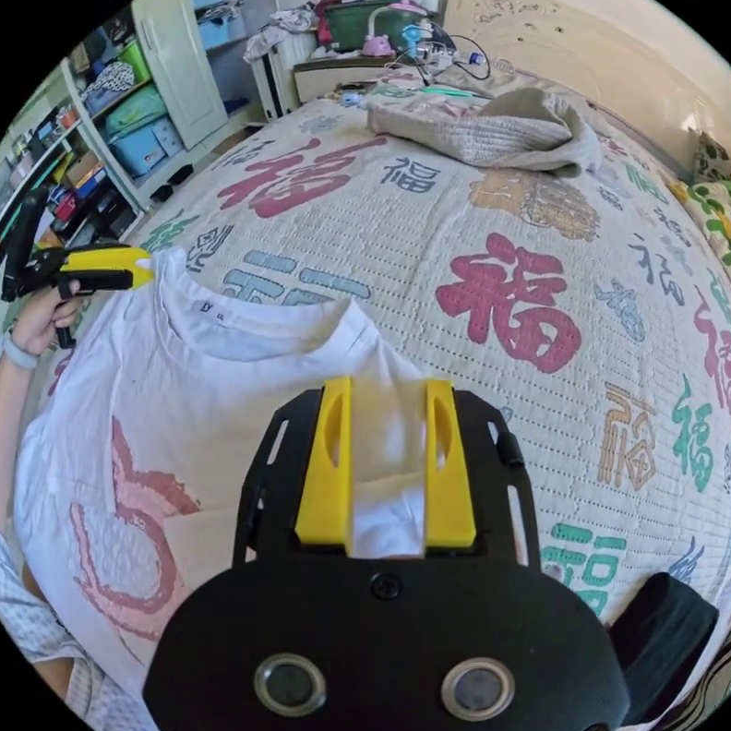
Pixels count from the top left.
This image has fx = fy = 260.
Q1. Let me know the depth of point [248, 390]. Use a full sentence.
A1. Point [248, 390] sits 0.196m from the camera.

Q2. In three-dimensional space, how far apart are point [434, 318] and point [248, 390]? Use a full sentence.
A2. Point [434, 318] and point [248, 390] are 0.160m apart.

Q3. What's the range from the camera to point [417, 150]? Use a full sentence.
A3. The distance from the camera to point [417, 150] is 0.307m.

